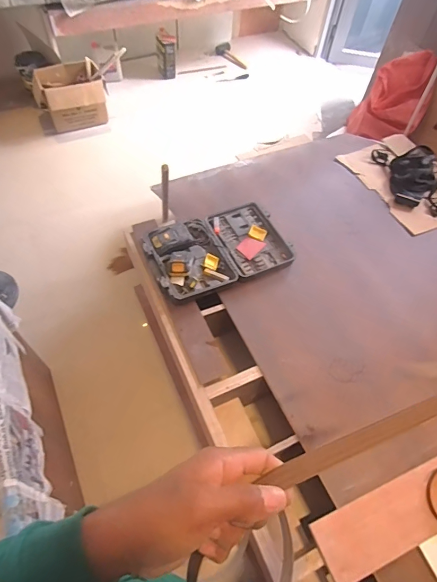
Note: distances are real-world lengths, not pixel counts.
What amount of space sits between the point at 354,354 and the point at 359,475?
1.255ft

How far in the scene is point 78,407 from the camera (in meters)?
1.645

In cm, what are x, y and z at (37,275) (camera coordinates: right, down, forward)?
(-87.7, -7.6, 180.6)

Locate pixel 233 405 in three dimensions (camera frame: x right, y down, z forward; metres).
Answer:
(0.050, 0.389, 1.267)

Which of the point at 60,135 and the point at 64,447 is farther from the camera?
the point at 60,135

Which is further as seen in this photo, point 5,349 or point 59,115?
point 59,115

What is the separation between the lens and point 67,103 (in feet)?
7.105

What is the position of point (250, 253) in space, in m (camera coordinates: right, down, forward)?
(0.126, -0.147, 1.466)

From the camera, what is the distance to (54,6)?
2060 mm

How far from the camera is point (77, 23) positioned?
7.125 feet

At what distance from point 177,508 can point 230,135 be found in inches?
110.79

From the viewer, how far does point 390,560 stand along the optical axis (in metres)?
0.944

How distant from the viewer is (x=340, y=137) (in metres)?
2.160

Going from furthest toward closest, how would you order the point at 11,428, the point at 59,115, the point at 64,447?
the point at 59,115, the point at 64,447, the point at 11,428

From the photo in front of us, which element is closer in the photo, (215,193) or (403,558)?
(403,558)

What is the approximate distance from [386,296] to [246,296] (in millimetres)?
656

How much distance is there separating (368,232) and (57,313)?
4.878ft

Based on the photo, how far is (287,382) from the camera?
121.1 centimetres

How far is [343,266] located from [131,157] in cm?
132.5

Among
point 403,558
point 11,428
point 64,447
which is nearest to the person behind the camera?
point 11,428

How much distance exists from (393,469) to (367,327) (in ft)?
1.798

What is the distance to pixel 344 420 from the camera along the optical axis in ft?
3.908

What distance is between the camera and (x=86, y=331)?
1.733 m
